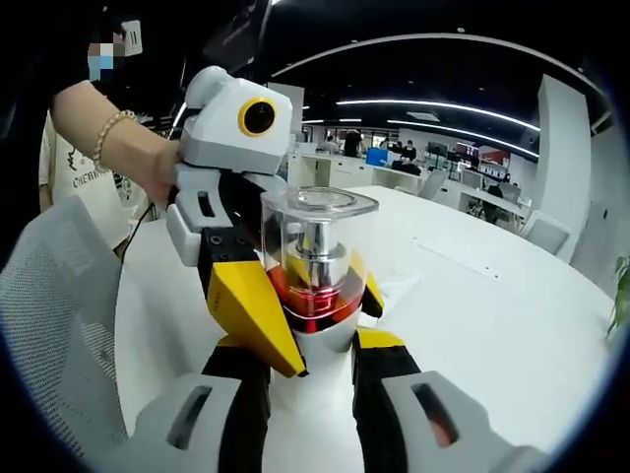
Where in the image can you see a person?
[73,167]

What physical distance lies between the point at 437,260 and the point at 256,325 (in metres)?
0.419

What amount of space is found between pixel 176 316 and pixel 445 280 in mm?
423

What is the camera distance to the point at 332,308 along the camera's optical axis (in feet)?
0.264

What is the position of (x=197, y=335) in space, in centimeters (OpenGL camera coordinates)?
(-12.9, -11.0, -19.0)

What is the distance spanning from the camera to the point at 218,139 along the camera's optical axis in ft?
0.365

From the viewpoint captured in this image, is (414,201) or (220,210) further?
(414,201)

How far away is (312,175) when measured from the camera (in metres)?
3.941

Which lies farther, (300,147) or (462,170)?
(300,147)

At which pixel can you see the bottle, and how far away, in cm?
[313, 261], 7.4 cm

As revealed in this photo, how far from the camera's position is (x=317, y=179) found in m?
4.032

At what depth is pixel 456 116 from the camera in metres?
4.008

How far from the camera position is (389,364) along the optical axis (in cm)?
6.7

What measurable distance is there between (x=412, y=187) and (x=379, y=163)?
1.904 ft

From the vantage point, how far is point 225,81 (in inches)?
4.02

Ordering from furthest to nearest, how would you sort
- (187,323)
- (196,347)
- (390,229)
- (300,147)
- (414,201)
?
1. (300,147)
2. (414,201)
3. (390,229)
4. (187,323)
5. (196,347)

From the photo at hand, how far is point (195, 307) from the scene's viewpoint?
0.752 ft

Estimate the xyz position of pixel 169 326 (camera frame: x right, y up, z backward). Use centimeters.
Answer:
(-17.1, -10.7, -19.1)

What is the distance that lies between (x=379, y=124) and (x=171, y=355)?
6477 millimetres

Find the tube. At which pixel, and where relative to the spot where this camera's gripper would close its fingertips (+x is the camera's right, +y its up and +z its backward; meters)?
[400, 286], offset (0.127, -0.021, -0.172)
